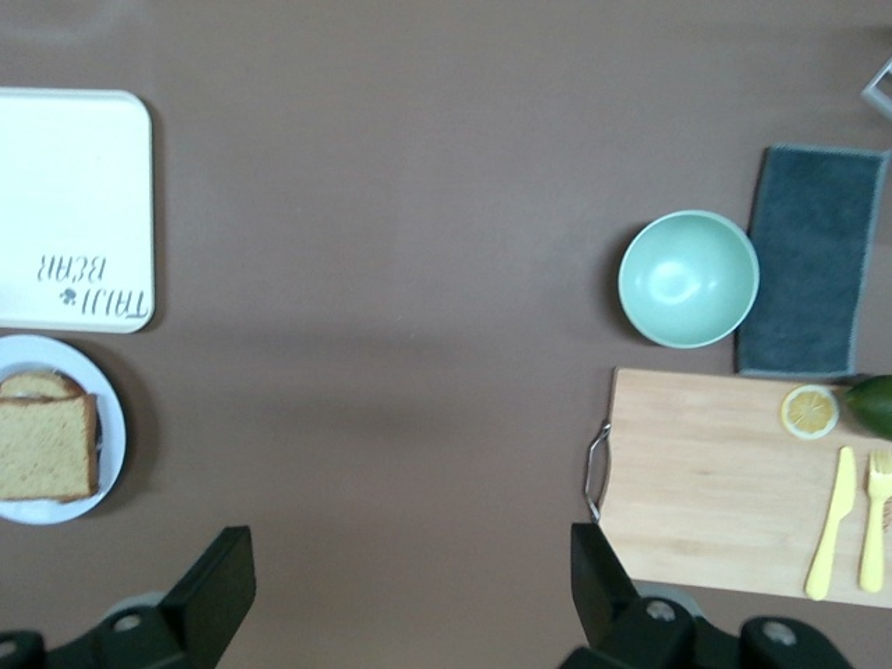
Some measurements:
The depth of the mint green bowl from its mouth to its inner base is 3.8 cm.
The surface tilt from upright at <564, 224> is 90°.
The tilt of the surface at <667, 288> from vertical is 88°.
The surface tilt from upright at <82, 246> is 90°.
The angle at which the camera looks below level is 83°.
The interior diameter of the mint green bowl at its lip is 12.3 cm.
